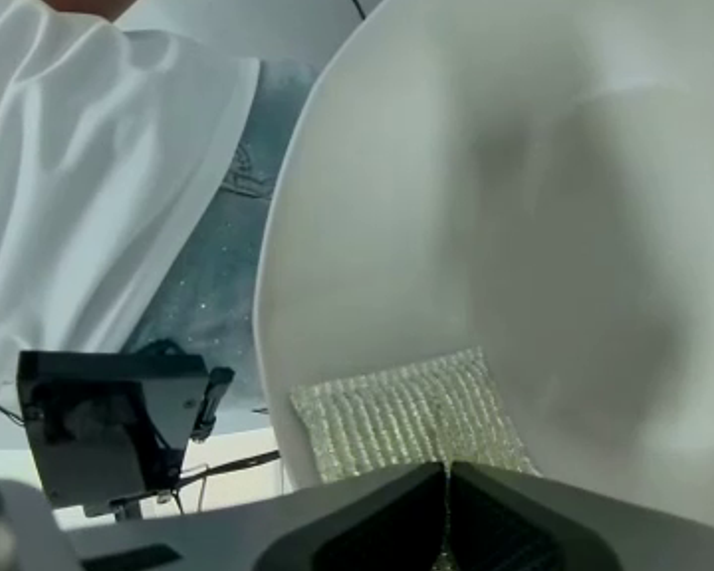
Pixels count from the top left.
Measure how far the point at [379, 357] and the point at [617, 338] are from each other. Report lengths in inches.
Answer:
Approximately 4.6 in
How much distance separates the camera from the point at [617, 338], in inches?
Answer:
Approximately 4.1 in
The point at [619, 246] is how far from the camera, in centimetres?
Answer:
Approximately 10.9 cm
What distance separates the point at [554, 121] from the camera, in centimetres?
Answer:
Approximately 12.8 cm
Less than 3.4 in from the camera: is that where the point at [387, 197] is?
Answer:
No
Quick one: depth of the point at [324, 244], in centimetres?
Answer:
Approximately 14.8 cm
